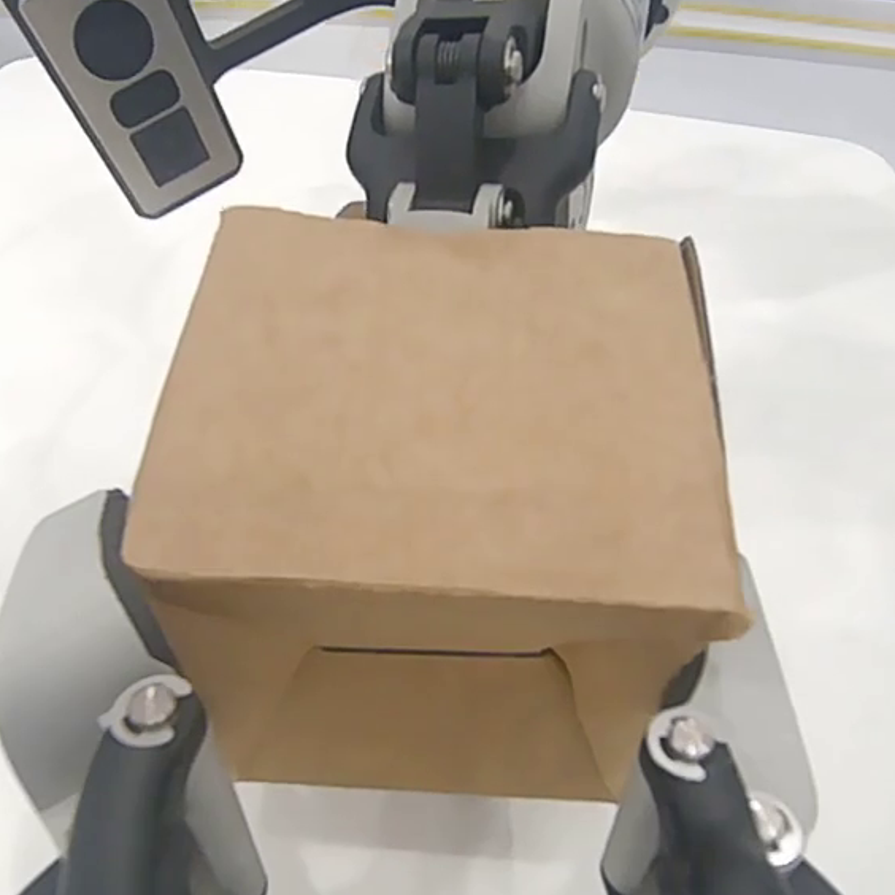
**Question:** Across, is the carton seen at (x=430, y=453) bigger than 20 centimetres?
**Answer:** No.

